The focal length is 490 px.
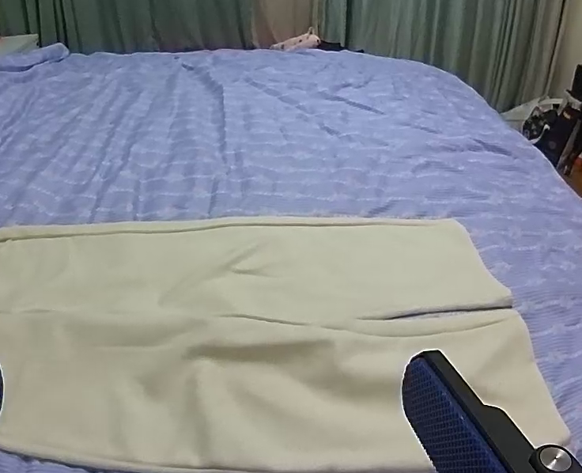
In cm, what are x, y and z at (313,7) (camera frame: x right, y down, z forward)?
(15.0, -116.2, 232.1)

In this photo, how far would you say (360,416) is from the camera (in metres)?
0.53

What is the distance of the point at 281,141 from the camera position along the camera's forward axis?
1.05 meters

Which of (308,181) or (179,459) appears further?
(308,181)

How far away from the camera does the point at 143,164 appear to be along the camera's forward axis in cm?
91.9

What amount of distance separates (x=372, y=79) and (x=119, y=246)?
109.5 centimetres

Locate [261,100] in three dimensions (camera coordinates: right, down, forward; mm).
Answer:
(-71, -350, 1226)

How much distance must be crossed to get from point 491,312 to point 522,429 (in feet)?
0.63

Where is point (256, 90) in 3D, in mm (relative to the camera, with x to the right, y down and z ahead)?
(-87, -395, 1290)

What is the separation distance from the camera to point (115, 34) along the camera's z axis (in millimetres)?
2300

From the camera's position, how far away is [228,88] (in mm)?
1254

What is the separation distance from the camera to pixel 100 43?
7.545ft

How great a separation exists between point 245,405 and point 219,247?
0.28m

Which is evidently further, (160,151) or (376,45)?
(376,45)

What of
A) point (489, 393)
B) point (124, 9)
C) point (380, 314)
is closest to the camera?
point (489, 393)

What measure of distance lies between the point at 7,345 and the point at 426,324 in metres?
0.55

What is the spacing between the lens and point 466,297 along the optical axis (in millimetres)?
701

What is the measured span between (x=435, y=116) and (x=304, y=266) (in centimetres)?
80.4

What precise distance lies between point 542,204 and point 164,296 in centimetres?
81.7

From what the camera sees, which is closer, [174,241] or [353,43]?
[174,241]

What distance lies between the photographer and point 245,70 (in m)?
1.45

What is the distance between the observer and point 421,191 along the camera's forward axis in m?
0.95

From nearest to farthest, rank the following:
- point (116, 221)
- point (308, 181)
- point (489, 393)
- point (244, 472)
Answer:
point (244, 472)
point (489, 393)
point (116, 221)
point (308, 181)
